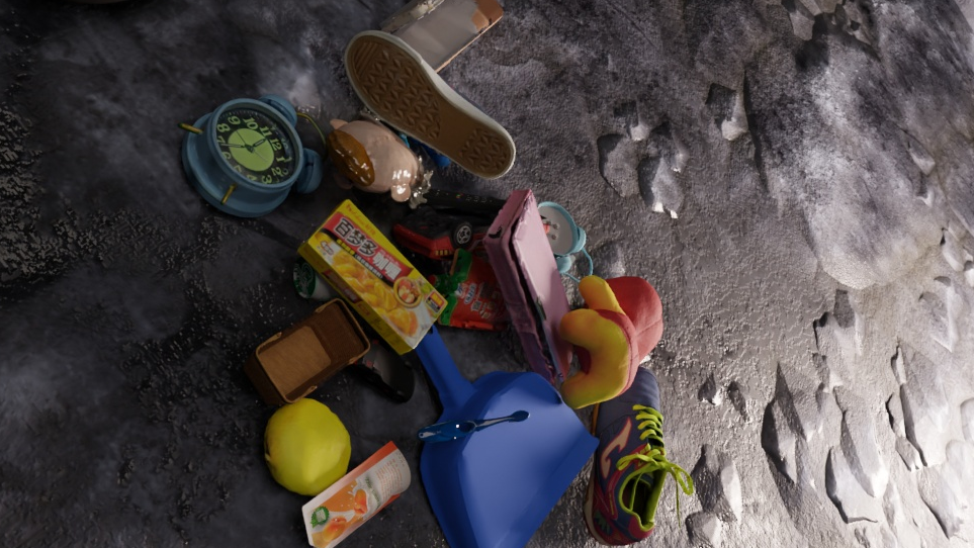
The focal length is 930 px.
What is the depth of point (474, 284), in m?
1.025
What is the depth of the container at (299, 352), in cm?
90.3
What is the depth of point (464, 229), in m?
1.056
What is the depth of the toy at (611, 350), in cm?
111.7
